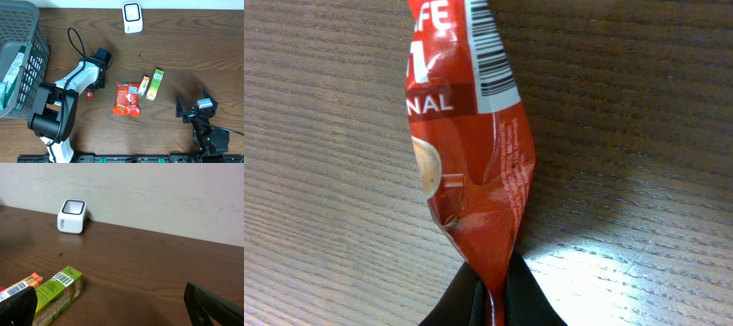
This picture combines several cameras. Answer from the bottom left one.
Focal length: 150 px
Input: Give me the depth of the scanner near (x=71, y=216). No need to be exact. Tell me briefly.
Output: Maybe 48 cm.
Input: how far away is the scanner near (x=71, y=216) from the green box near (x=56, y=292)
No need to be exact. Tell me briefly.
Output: About 30 cm, straight-line.
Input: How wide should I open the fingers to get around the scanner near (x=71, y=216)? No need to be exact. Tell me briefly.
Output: Probably around 9 cm.
